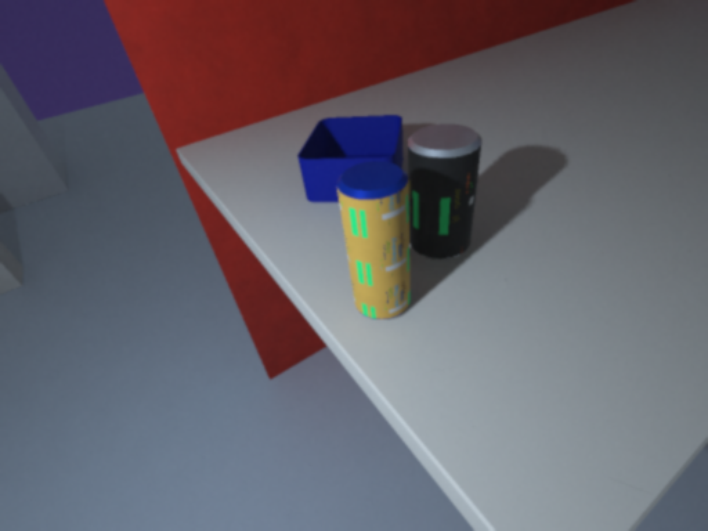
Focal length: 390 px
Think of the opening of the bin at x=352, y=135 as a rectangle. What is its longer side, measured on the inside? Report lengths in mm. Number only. 136
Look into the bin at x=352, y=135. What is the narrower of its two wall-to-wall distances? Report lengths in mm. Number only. 121
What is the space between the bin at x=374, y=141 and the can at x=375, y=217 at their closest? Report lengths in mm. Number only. 151
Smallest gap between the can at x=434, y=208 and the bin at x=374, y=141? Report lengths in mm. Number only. 73
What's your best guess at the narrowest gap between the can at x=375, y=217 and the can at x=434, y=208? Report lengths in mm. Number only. 48
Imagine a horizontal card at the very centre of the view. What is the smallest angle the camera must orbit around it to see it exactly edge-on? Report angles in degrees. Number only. 40
